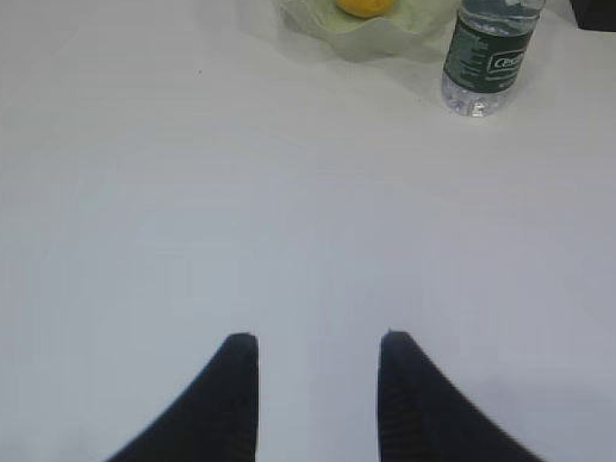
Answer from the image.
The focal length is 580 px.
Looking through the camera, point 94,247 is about 0.405 metres away.
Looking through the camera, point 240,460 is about 0.099 metres away.
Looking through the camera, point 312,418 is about 0.335 metres away.
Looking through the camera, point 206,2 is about 0.594 metres away.
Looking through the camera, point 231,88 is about 0.514 metres away.
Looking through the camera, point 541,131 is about 0.489 metres away.
